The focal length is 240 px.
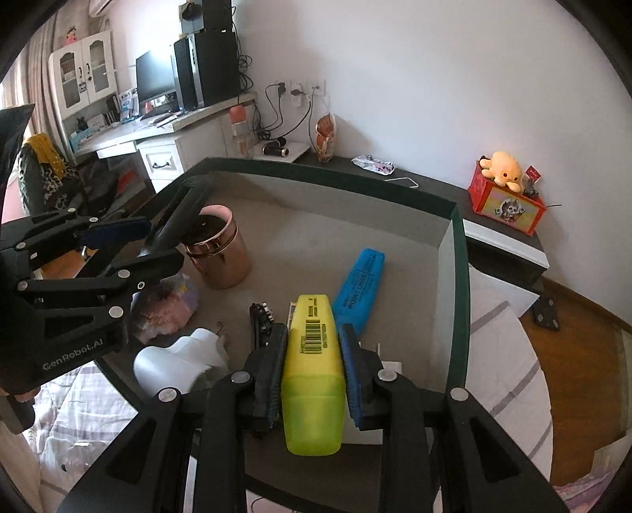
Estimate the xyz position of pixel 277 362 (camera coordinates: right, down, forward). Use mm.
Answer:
(-12, 35, 87)

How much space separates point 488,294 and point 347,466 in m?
0.184

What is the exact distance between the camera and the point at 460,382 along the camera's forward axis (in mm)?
89

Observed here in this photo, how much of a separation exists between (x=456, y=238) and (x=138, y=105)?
2.079m

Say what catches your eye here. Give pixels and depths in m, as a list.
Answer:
- blue highlighter (360, 284): 0.175 m
- case (185, 213): 0.147 m
- box (459, 276): 0.138 m
- yellow highlighter (312, 355): 0.094 m
- pink packet (165, 312): 0.145 m
- cup (221, 256): 0.169 m

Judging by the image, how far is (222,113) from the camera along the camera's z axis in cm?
84.6

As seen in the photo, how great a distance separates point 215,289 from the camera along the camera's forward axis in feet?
0.616

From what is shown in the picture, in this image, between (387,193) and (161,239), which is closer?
(161,239)

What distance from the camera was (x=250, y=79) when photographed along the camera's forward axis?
0.911 m

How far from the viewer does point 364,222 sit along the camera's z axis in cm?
23.1

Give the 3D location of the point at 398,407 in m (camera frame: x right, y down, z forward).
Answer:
(0.026, 0.040, 0.060)

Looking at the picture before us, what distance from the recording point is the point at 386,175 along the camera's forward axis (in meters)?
0.938

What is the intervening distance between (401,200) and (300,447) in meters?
0.201

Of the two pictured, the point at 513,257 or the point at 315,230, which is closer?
the point at 315,230

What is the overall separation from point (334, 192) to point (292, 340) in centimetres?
16.2

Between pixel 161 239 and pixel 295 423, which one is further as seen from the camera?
pixel 161 239

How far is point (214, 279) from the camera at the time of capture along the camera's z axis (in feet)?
0.592

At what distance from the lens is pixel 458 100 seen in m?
0.662
